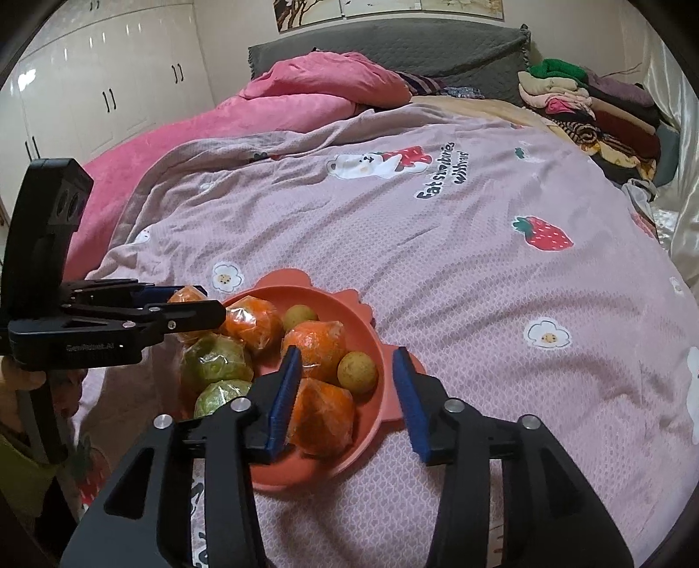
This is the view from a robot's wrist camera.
From this vantage point, how far off is the spot at (522, 405)?
Options: 7 cm | 12 cm

12 cm

what depth is the spot at (227, 73) at
Options: 322 cm | 177 cm

177 cm

From this vantage point, how far off is the spot at (191, 365)?
Options: 15 cm | 76 cm | 44 cm | 25 cm

15 cm

In this picture, how far from the camera is the spot at (245, 68)?
Options: 266 cm | 170 cm

170 cm

the spot at (494, 84) vs the spot at (132, 369), which is further away
Options: the spot at (494, 84) | the spot at (132, 369)

the spot at (494, 84)

How distant is the spot at (191, 365) from the spot at (336, 81)?
Options: 59 cm | 40 cm | 88 cm | 27 cm

88 cm

Give me the depth of the spot at (336, 81).
Options: 67 cm | 123 cm | 36 cm

67 cm

